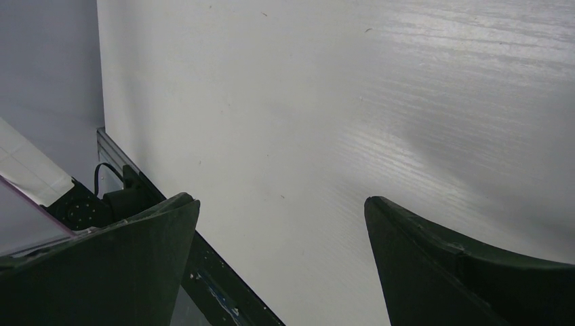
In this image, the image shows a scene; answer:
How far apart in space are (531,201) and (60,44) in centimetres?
78.2

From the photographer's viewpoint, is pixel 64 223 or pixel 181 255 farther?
pixel 64 223

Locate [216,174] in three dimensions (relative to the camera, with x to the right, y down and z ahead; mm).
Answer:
(-87, 16, 370)

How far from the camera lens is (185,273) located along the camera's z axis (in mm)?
485

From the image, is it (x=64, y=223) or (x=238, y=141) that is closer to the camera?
(x=238, y=141)

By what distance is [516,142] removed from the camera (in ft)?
0.506

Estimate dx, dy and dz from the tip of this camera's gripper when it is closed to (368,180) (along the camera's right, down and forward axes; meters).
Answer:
(0.065, -0.004, 0.071)

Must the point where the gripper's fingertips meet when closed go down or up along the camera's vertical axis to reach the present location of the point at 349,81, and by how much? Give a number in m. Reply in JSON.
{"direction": "up", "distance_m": 0.078}

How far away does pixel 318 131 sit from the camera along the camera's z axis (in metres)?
0.246

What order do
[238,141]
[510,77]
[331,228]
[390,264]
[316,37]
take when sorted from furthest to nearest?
[238,141]
[331,228]
[316,37]
[510,77]
[390,264]

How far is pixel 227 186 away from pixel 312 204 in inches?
5.28

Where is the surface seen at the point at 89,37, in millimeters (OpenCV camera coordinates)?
(-416, -264, 616)

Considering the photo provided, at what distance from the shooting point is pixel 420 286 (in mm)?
89

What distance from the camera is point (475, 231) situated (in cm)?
17.5

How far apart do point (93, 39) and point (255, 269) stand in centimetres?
61.0

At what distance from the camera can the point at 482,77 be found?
0.160 metres

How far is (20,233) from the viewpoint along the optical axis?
2.304ft

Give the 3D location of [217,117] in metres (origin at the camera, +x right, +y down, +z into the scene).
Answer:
(-0.080, -0.052, 0.347)

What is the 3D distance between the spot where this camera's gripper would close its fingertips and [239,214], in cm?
21.2

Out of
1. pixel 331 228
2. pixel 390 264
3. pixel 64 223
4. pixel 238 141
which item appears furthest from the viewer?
pixel 64 223

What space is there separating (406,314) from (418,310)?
0.011m

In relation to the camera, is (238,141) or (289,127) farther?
(238,141)

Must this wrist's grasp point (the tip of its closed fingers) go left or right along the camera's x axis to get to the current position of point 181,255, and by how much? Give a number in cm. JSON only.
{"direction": "left", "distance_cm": 4.3}

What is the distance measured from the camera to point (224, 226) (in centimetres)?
37.8

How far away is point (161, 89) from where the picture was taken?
0.438 meters

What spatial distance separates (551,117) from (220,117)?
291 mm

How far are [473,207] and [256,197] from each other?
0.207 meters
